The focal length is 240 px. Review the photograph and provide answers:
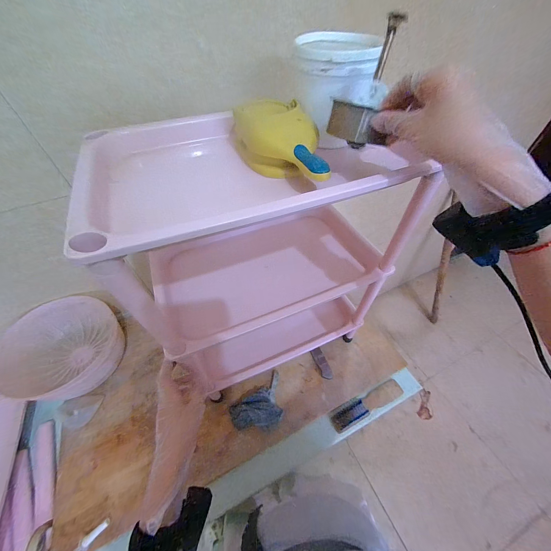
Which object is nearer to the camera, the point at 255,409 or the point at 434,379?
the point at 255,409

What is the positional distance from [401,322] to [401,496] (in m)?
0.817

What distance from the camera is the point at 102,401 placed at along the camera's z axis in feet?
2.009

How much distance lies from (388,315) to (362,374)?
0.931m

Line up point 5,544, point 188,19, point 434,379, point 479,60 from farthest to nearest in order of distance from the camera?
point 434,379, point 479,60, point 5,544, point 188,19

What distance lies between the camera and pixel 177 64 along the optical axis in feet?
1.443

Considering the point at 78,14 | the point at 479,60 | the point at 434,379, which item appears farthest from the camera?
the point at 434,379

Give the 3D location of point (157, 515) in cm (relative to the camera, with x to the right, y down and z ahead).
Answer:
(-13.7, 27.8, 27.4)

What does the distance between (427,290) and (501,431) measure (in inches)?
30.68

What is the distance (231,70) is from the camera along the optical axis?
1.554 ft

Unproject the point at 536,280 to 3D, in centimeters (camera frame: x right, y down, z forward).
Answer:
(24.0, 0.5, 21.8)

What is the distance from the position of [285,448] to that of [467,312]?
1401mm

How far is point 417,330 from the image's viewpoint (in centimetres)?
141.7

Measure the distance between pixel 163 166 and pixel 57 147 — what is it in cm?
23.3

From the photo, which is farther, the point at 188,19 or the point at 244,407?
the point at 244,407

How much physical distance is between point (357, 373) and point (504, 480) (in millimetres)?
1055

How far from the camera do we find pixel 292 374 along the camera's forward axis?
63.3cm

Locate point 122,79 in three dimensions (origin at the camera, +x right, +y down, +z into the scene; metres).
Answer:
(-0.270, -0.346, 0.416)

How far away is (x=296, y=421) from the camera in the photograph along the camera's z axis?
0.578 m

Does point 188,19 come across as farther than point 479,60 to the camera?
No

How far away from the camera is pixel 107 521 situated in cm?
46.4

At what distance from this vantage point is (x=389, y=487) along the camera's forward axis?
3.432 ft

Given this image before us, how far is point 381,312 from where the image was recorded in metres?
1.461
